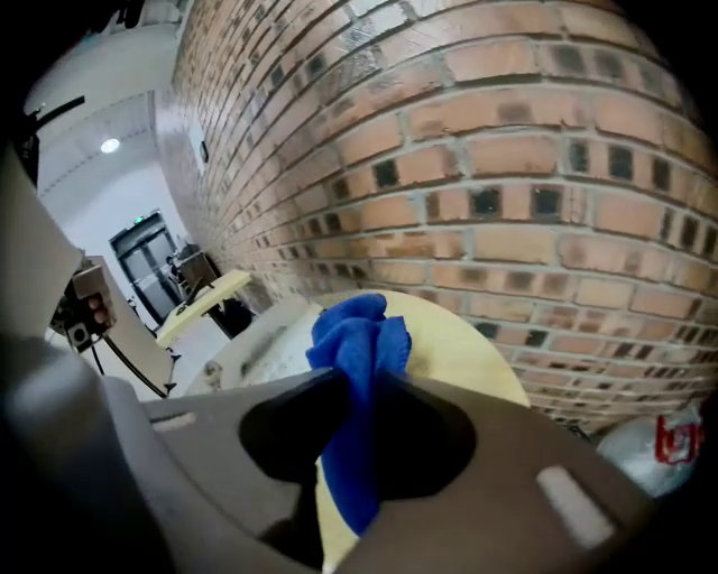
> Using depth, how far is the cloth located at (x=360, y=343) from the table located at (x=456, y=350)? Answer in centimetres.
approximately 16.7 centimetres
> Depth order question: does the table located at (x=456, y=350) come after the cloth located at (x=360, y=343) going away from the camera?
yep
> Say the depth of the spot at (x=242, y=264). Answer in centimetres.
approximately 100.3 centimetres
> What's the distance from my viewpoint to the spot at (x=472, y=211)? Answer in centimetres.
approximately 19.7 centimetres
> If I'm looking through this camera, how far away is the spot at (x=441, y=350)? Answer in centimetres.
approximately 21.0 centimetres
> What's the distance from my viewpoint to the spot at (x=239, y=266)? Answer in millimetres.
approximately 1101 millimetres
